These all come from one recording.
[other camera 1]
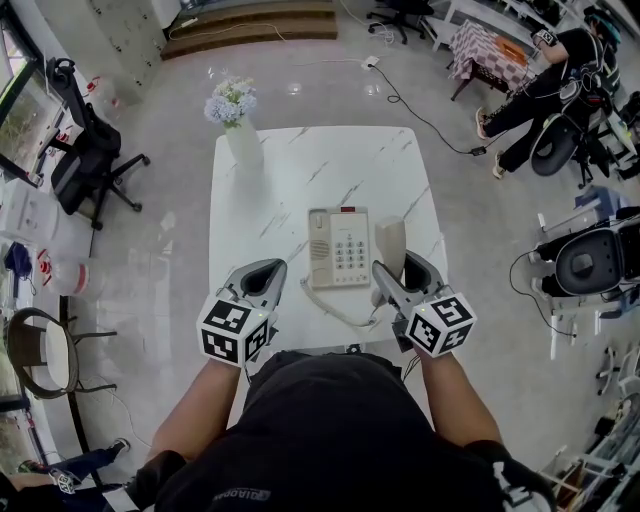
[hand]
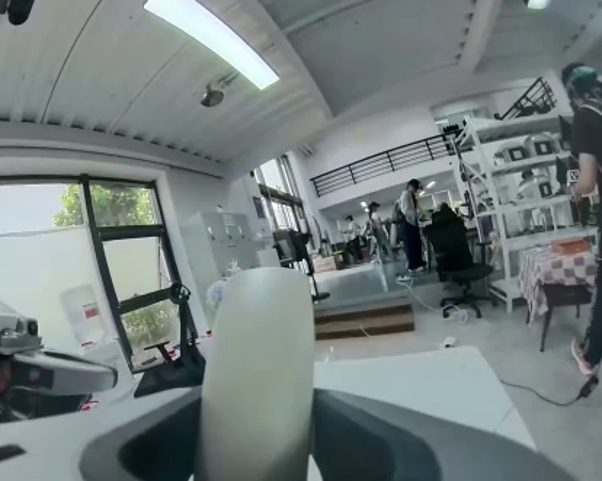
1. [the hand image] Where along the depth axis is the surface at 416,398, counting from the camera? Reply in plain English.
Roughly 0.35 meters.
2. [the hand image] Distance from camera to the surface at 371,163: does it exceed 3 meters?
yes
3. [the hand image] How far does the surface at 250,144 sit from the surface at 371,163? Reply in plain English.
They're about 3.95 meters apart.
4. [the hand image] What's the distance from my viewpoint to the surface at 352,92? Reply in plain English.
2.68 meters from the camera.
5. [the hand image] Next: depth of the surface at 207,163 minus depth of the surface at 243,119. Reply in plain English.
0.54 meters farther.
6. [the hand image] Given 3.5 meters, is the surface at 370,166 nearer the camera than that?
no
